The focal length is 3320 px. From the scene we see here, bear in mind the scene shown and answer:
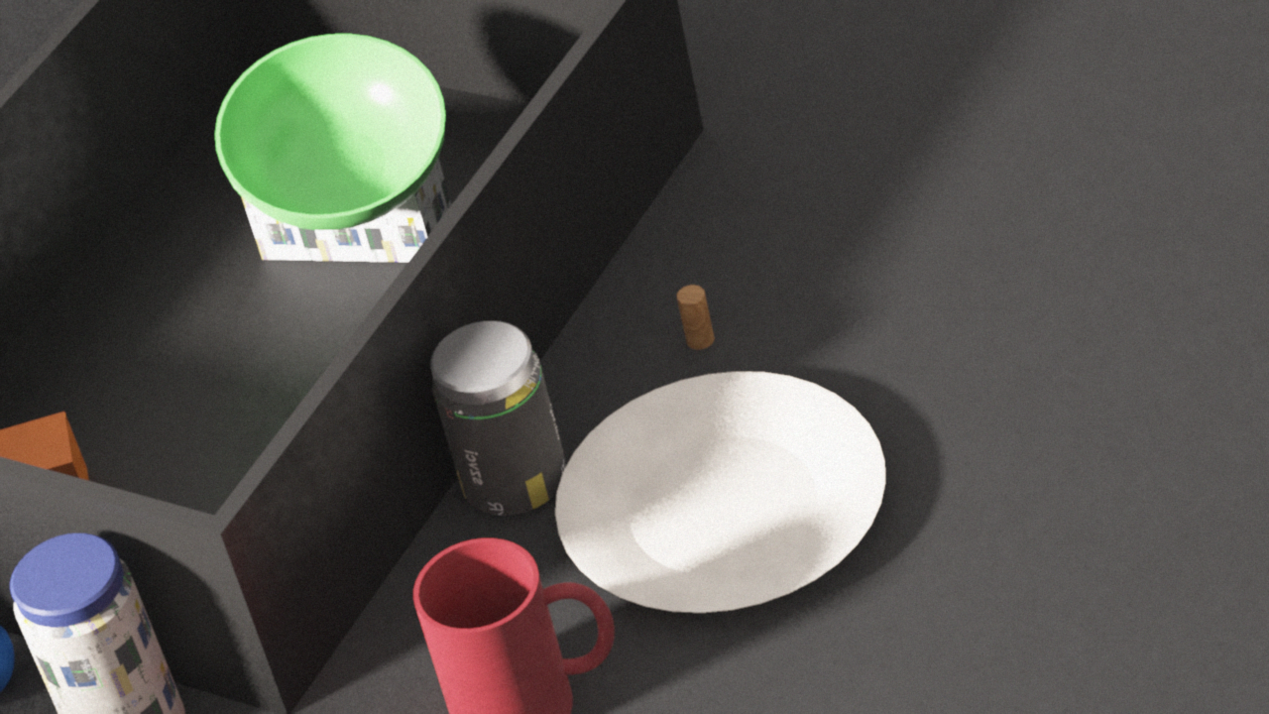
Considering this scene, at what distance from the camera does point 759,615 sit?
2.109 m

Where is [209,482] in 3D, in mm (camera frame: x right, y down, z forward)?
(-292, 86, 2282)

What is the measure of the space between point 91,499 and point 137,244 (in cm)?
47.4

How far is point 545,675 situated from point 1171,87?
704 millimetres

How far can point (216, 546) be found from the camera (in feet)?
6.604

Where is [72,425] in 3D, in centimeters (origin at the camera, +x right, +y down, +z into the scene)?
(-39.7, 4.9, 234.8)

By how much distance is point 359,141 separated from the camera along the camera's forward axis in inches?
93.73

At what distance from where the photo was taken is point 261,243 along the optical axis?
2.434 m

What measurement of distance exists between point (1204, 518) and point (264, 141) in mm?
727

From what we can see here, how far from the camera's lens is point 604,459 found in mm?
2215

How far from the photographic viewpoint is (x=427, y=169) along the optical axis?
2.305 meters

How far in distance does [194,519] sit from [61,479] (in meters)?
0.102

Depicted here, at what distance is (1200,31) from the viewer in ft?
8.062

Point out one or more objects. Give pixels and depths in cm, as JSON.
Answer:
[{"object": "cylinder", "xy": [695, 316], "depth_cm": 227.8}, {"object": "mug", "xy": [507, 649], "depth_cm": 199.8}]

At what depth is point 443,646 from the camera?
6.568ft

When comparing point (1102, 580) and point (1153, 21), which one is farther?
point (1153, 21)

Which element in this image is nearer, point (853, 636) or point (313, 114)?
point (853, 636)

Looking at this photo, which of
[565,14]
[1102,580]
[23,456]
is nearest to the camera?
[1102,580]
